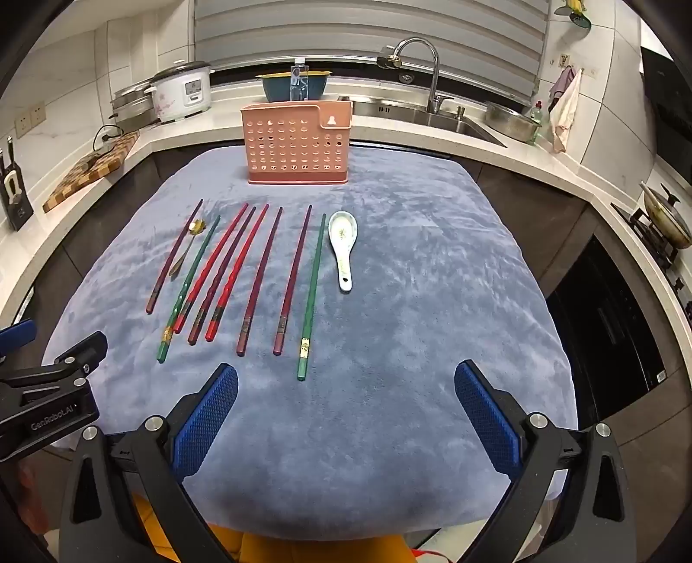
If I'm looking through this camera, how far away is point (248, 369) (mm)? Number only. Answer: 221
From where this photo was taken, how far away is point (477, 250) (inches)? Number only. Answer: 13.3
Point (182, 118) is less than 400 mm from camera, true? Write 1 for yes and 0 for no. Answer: 0
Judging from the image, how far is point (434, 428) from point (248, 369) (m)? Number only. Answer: 0.168
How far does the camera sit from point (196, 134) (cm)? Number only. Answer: 57.2
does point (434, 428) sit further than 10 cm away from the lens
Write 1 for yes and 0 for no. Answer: 1
